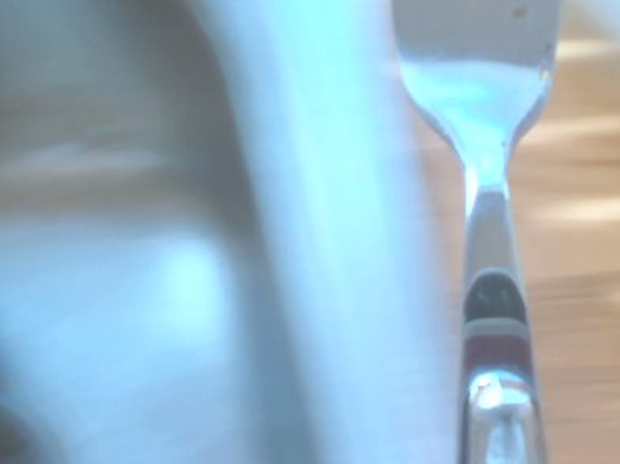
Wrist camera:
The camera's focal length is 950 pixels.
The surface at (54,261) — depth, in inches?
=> 19.0 inches
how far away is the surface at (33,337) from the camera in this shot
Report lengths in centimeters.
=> 47.8 centimeters
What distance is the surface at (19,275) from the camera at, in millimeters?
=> 482 millimeters
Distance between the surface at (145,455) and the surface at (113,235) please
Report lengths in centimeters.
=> 11.1 centimeters
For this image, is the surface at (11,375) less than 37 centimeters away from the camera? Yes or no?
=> No
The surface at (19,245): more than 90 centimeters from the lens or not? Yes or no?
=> No
